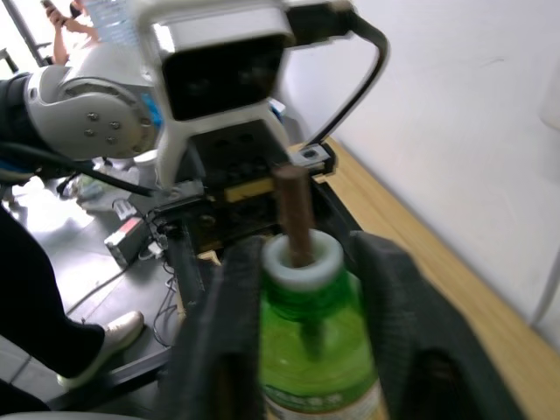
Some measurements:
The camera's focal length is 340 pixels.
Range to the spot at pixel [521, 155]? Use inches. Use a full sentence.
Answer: Along the camera's viewing axis, the spot at pixel [521, 155] is 9.9 in out.
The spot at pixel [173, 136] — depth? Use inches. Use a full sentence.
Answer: The spot at pixel [173, 136] has a depth from the camera of 5.5 in.
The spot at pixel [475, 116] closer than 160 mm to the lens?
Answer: no
